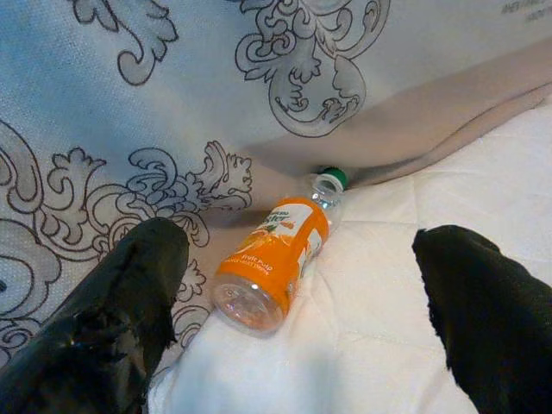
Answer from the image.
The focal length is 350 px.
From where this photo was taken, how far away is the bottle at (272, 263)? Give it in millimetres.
241mm.

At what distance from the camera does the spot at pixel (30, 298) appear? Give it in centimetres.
16.5cm.

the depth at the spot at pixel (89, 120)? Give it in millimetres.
177mm.

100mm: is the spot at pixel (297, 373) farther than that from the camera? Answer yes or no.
Yes.

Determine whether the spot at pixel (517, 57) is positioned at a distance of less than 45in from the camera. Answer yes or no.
Yes.

